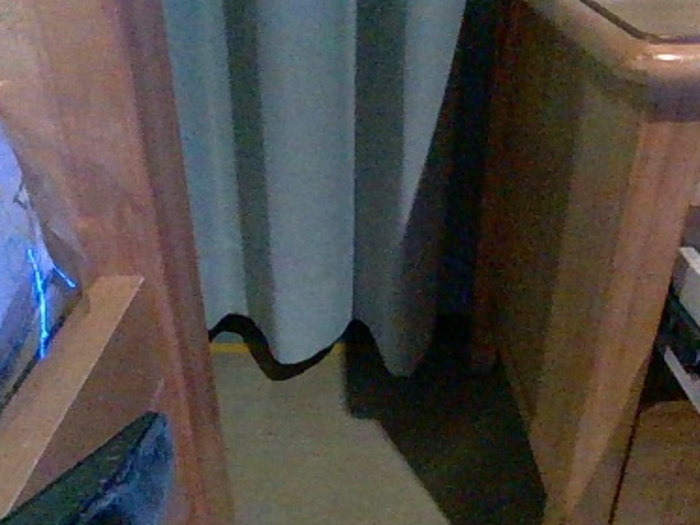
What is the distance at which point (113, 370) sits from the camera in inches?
12.85

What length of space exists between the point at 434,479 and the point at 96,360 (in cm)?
55.5

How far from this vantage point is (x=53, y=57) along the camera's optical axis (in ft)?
1.04

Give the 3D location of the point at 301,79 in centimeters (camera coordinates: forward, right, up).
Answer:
(74.2, -4.7, 17.8)

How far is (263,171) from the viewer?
2.660 feet

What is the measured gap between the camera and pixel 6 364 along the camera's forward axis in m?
0.29

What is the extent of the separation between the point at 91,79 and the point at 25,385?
5.06 inches

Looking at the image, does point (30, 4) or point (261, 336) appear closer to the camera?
point (30, 4)

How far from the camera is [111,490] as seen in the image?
0.278 ft

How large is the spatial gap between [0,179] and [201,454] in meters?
0.21

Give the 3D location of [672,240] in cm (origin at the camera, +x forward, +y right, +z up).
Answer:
(39.7, 17.6, 1.2)

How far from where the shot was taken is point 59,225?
34.8 centimetres

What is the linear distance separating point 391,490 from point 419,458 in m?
0.06

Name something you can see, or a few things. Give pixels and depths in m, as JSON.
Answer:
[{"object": "nightstand", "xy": [627, 205], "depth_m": 0.389}]

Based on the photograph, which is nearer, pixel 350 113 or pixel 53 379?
pixel 53 379

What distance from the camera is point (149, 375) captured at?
1.240 feet

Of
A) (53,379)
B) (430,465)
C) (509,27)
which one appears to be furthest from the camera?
(430,465)

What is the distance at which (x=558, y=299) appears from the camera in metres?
0.52
